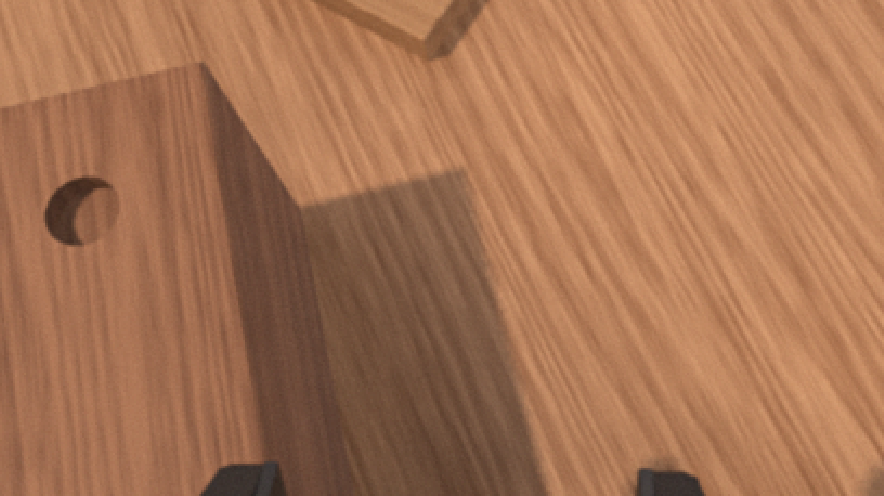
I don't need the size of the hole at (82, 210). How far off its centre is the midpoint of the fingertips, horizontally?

84 mm

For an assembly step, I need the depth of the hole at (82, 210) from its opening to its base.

5 mm

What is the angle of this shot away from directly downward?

21 deg

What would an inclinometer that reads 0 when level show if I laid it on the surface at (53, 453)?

0 deg

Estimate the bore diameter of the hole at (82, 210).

13 mm

